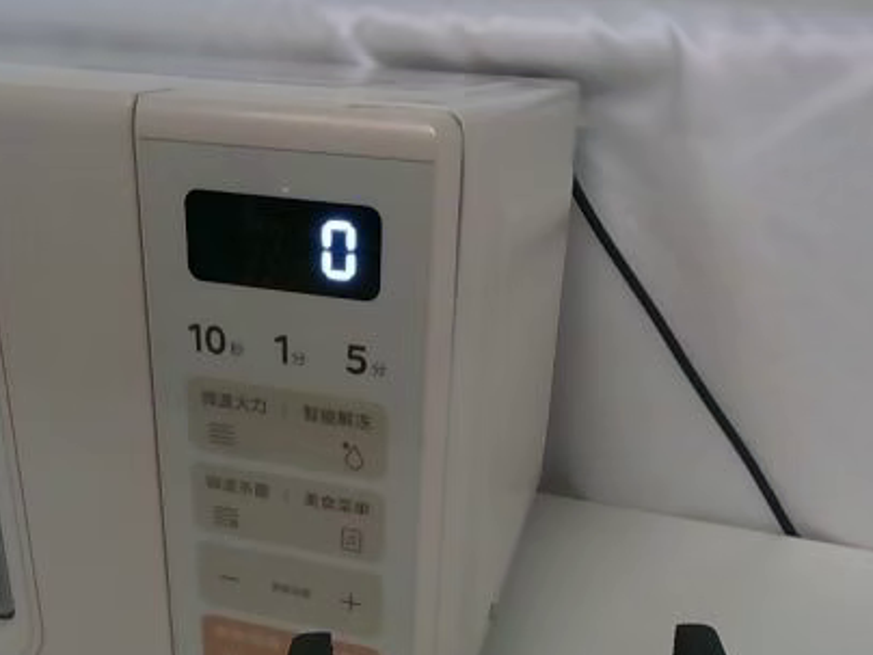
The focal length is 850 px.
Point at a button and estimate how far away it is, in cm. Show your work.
Location: (251, 582)
Edges: (200, 570), (381, 608)
Apparent size = sqrt((381 - 200)^2 + (608 - 570)^2) = 185 px
Physical size ≈ 5.8 cm
Distance = focal length * physical size / apparent size = 850 * 5.8 / 185 = 26.6 cm
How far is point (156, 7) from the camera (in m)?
0.511
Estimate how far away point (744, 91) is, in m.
0.442
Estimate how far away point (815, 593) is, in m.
0.474
